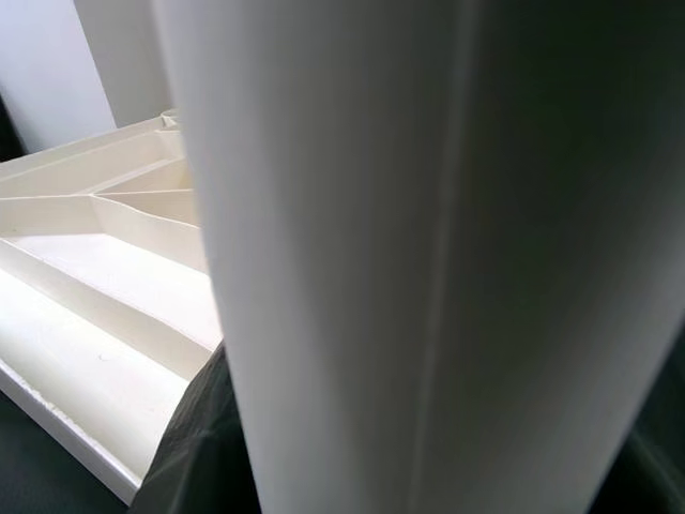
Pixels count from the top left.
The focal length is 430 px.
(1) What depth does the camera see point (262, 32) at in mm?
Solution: 44
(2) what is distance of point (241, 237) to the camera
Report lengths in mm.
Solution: 56
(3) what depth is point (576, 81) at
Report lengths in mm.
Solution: 40
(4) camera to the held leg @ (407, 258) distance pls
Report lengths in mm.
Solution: 48
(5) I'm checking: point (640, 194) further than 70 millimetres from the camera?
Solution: No
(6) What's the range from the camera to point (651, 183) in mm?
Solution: 45
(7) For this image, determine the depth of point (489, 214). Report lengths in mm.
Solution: 45
